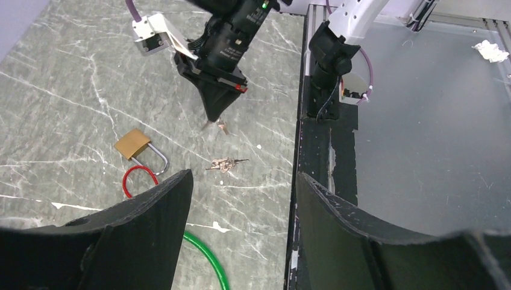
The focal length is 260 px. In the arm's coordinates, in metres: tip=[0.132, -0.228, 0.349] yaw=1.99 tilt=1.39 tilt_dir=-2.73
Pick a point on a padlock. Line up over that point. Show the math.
Padlock: pixel (132, 144)
Spot straight below the gripper: (246, 252)
Offset right in the picture ≈ -0.228 m
Offset up in the picture ≈ 0.193 m
Picture right, in the arm's axes = (cos(yaw), sin(yaw)) = (cos(1.99), sin(1.99)) = (-0.407, 0.913)
Picture up, in the arm's axes = (-sin(yaw), cos(yaw)) = (-0.913, -0.407)
Move = offset right × picture right + offset up × picture up = -0.228 × (-0.407, 0.913) + 0.193 × (-0.913, -0.407) = (-0.083, -0.287) m
Goal = tip + move = (0.132, -0.228) + (-0.083, -0.287) = (0.049, -0.515) m
Length of the move = √((-0.083)² + (-0.287)²) = 0.299 m
Lined up before the move (within 0.02 m)? 0.299 ≥ 0.02, so no
